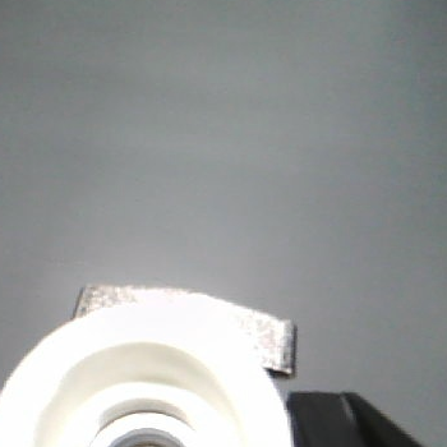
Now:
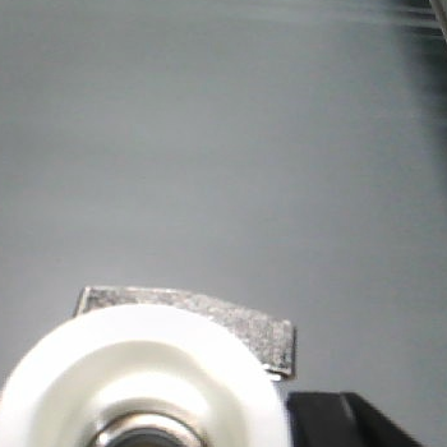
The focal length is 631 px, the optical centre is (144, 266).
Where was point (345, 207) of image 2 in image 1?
[400, 154]
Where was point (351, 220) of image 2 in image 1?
[405, 165]
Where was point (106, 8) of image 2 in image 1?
out of view
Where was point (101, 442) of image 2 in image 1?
moved
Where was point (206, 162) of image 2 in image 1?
[271, 108]
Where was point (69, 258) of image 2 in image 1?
[145, 181]
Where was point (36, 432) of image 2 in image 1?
moved
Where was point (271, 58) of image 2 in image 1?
[335, 20]
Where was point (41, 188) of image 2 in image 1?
[120, 121]
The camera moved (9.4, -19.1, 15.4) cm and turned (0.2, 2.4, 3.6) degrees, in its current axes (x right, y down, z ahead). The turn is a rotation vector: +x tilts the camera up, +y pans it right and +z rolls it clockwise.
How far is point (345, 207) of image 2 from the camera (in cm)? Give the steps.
Match in image 1: (400, 154)
Lens distortion: small
Without the rotation = (400, 154) rotated by (-0.2, -2.4, -3.6) degrees = (362, 143)
Parallax in y = 143 - 207 = -64 px
Pixels from centre = 143 - 266 = -123 px
Depth = (focal length * move down - pixels from centre * move ahead) / parallax = (631 * (-19.1) - (-123) * 15.4) / (-64) = (-12052.1 - (-1894.2)) / (-64) = -10157.9 / (-64) = 158.7 cm
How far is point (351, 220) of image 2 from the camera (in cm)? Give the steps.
Match in image 1: (405, 165)
Lens distortion: small
Without the rotation = (405, 165) rotated by (-0.2, -2.4, -3.6) degrees = (368, 154)
Parallax in y = 154 - 220 = -66 px
Pixels from centre = 154 - 266 = -112 px
Depth = (focal length * move down - pixels from centre * move ahead) / parallax = (631 * (-19.1) - (-112) * 15.4) / (-66) = (-12052.1 - (-1724.8)) / (-66) = -10327.3 / (-66) = 156.5 cm
